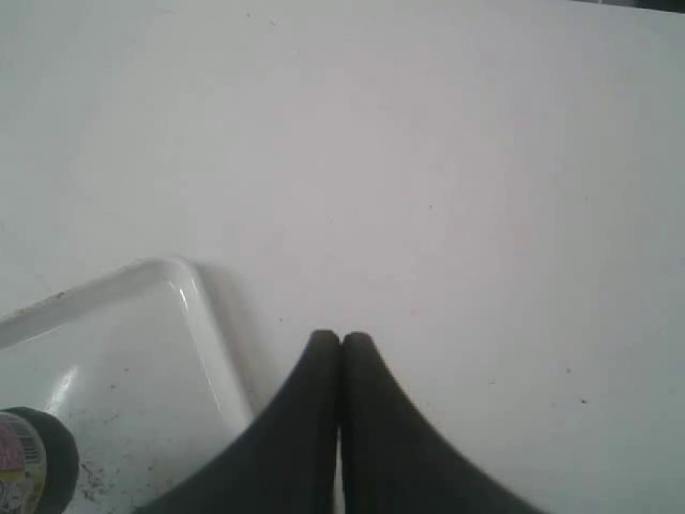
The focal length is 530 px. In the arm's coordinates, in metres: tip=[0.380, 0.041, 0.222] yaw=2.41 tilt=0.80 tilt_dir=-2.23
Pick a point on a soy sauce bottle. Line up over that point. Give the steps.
Soy sauce bottle: at (27, 471)
Where the gripper would land: (354, 444)
Offset right in the image ≈ -0.139 m
Offset up in the image ≈ -0.019 m
Image right, in the arm's axes = (cos(yaw), sin(yaw)) = (cos(2.41), sin(2.41)) = (-0.744, 0.668)
Image up, in the arm's axes = (-sin(yaw), cos(yaw)) = (-0.668, -0.744)
Move = offset right × image right + offset up × image up = -0.139 × (-0.744, 0.668) + (-0.019) × (-0.668, -0.744) = (0.116, -0.079) m
Goal = tip + move = (0.380, 0.041) + (0.116, -0.079) = (0.496, -0.038) m
Distance to move = √(0.116² + (-0.079)²) = 0.140 m
Lined up before the move (within 0.02 m)? 0.140 ≥ 0.02, so no
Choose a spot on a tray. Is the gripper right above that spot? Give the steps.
Tray: at (119, 353)
Where the gripper would land: (354, 444)
Offset right in the image ≈ -0.149 m
Offset up in the image ≈ 0.052 m
Image right, in the arm's axes = (cos(yaw), sin(yaw)) = (cos(2.41), sin(2.41)) = (-0.744, 0.668)
Image up, in the arm's axes = (-sin(yaw), cos(yaw)) = (-0.668, -0.744)
Move = offset right × image right + offset up × image up = -0.149 × (-0.744, 0.668) + 0.052 × (-0.668, -0.744) = (0.076, -0.138) m
Goal = tip + move = (0.380, 0.041) + (0.076, -0.138) = (0.456, -0.097) m
Distance to move = √(0.076² + (-0.138)²) = 0.158 m
Lined up (within 0.02 m)? 0.158 ≥ 0.02, so no
